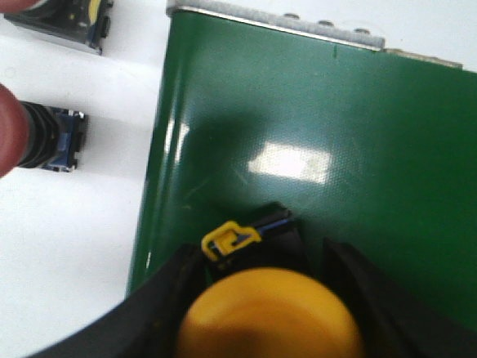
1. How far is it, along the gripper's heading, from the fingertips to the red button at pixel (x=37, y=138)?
I'd say 6.2 centimetres.
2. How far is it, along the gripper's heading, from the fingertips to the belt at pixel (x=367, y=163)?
I'd say 4.9 centimetres.
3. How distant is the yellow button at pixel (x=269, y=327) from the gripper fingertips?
Distance is 3.5 centimetres.
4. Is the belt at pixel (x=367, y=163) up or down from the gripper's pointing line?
Move up.
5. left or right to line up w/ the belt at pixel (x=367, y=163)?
The answer is right.
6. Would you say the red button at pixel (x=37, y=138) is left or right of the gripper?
My answer: left.
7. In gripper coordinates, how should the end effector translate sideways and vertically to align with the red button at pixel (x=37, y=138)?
Go 8.9 centimetres left and 3.0 centimetres up.
